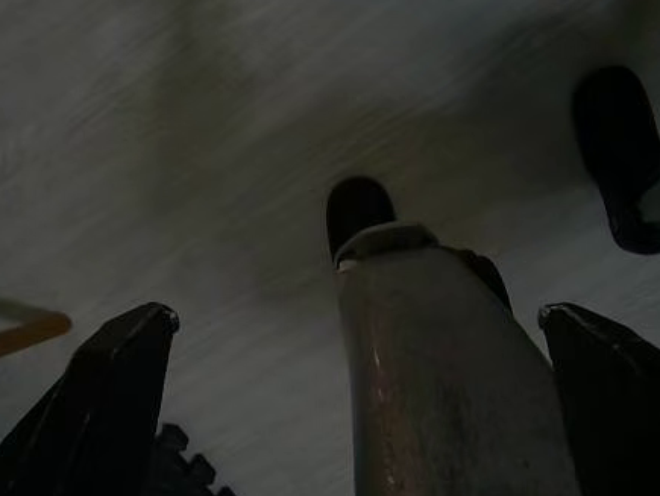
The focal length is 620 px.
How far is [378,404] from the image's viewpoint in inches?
6.30

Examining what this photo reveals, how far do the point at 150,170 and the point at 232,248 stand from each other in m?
0.109

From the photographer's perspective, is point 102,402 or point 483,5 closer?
point 102,402

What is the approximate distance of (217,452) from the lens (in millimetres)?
653

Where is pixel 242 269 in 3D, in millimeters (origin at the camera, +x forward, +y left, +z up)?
(615, 88, -21)

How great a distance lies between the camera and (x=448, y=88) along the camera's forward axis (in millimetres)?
579

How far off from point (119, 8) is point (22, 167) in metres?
0.182

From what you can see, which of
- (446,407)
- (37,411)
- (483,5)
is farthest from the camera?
(483,5)

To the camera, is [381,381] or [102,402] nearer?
[102,402]

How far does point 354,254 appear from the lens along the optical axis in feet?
1.048

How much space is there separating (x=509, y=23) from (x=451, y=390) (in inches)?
19.53

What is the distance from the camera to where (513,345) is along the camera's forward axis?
0.566ft

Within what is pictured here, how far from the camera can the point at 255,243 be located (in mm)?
610

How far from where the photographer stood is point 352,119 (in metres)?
0.585

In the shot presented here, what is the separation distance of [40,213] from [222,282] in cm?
19.5

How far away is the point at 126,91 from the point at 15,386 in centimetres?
33.6

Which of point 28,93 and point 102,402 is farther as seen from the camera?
point 28,93

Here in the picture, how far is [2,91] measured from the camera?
0.585 metres

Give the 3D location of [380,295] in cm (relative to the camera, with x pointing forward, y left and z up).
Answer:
(22.3, -1.8, -1.7)

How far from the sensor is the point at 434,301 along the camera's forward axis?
0.662ft

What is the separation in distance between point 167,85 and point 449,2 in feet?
0.887

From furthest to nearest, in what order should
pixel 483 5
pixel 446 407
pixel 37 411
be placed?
pixel 483 5 > pixel 446 407 > pixel 37 411

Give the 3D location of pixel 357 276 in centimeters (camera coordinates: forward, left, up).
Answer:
(26.9, -1.2, -1.3)
